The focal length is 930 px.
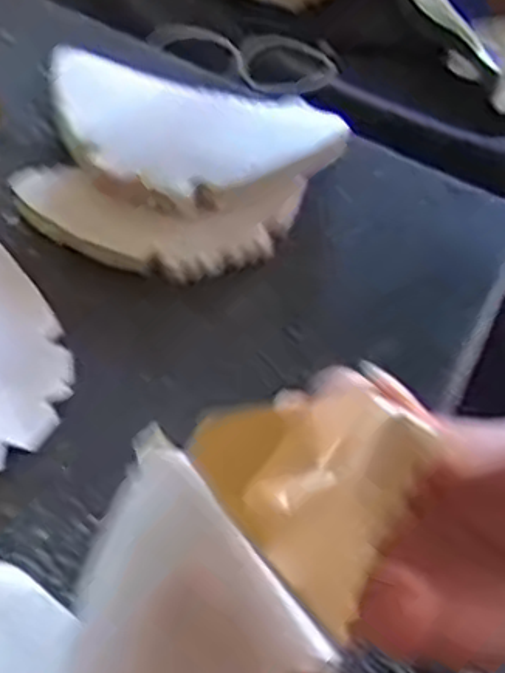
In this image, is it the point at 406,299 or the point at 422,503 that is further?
the point at 406,299

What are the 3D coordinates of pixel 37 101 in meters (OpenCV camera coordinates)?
(-0.111, -0.122, 0.489)

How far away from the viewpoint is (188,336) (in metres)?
0.425

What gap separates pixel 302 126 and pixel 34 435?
19.8 centimetres

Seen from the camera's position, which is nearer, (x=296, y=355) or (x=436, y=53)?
(x=296, y=355)

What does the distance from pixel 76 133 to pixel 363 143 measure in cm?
14.7

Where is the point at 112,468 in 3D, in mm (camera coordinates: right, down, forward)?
(-58, 55, 387)

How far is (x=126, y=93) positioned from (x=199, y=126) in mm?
44

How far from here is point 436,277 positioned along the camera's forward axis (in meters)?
0.463

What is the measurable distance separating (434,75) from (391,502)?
1.173 feet

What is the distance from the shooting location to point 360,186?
475 mm

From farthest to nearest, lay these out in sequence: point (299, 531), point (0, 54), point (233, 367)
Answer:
point (0, 54)
point (233, 367)
point (299, 531)

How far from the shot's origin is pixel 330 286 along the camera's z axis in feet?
1.477

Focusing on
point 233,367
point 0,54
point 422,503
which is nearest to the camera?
point 422,503

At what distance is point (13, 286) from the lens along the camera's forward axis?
1.414 ft

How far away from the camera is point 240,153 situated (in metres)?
0.448

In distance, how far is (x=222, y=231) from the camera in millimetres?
436

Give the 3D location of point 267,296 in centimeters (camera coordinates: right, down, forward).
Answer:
(0.7, -1.9, 44.1)

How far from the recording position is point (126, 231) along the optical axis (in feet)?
1.425

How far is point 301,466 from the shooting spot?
0.768ft

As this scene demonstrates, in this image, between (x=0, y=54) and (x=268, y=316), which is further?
(x=0, y=54)

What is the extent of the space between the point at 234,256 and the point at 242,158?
0.048 metres

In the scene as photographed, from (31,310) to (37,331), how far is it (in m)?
0.012
